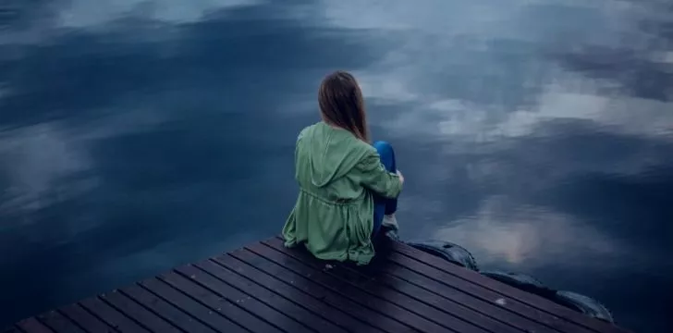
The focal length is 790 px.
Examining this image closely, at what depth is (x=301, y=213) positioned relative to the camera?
157 inches

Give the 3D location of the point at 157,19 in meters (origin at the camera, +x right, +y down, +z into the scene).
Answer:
(-2.49, -2.04, 10.95)

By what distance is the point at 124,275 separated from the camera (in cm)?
575

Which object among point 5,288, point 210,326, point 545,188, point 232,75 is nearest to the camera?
point 210,326

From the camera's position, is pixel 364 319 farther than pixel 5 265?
No

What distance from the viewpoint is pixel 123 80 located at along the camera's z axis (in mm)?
9109

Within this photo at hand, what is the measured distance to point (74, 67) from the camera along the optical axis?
9.52 meters

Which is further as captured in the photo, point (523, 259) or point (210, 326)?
point (523, 259)

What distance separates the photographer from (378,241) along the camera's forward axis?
4.11 m

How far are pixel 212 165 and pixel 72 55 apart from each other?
361 centimetres

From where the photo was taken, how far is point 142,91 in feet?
29.1

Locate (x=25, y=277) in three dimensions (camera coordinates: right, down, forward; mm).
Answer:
(-2216, 787, 5602)

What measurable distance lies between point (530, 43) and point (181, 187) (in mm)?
5190

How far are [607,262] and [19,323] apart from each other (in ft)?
13.7

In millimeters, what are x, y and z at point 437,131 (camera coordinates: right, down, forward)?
(1015, -348, 7883)

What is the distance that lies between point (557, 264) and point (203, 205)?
2905 millimetres

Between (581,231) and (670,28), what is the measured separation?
5.36 meters

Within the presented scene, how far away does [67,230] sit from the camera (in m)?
6.25

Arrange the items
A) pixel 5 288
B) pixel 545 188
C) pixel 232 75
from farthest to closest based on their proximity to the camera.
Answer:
1. pixel 232 75
2. pixel 545 188
3. pixel 5 288

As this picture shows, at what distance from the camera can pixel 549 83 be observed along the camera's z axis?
8789 mm

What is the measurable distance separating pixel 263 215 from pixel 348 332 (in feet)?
10.8

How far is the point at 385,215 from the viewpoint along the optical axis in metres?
4.16

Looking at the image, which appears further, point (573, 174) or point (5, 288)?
point (573, 174)
